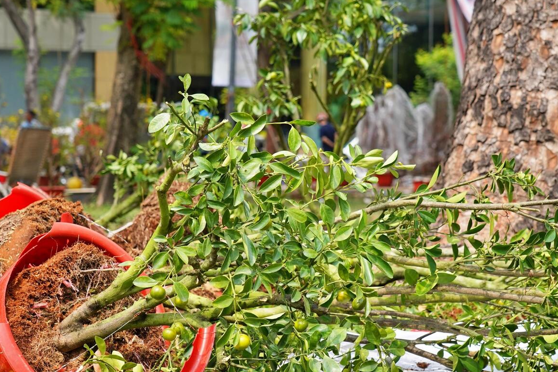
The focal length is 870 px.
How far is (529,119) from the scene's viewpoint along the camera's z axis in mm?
4501

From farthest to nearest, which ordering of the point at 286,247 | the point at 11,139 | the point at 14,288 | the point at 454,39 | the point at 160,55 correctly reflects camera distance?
the point at 11,139, the point at 454,39, the point at 160,55, the point at 14,288, the point at 286,247

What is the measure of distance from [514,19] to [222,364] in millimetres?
2662

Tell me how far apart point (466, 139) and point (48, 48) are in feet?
98.0

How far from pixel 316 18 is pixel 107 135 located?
28.1 ft

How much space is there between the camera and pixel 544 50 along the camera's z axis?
4.50 meters

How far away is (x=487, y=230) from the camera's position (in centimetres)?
466

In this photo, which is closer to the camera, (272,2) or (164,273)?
(164,273)

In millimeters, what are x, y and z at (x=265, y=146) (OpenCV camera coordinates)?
(-272, -821, 18039)

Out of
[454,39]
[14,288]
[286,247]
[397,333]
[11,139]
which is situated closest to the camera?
[286,247]

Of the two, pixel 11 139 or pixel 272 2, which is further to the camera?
pixel 11 139

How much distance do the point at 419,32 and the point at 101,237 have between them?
27952mm

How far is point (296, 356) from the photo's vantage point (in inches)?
107

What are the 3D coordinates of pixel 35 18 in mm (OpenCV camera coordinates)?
(-8823, -6096, 31781)

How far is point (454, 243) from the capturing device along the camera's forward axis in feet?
9.60

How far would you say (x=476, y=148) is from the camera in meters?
4.68

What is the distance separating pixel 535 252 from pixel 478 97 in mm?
1937

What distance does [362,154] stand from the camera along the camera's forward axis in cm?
264

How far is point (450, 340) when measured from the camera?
9.89 ft

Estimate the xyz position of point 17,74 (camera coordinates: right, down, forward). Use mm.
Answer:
(-9760, -4150, 32622)

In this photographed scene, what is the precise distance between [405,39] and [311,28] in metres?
24.5

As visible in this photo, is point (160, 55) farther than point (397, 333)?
Yes

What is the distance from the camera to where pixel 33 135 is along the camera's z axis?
11.1 metres
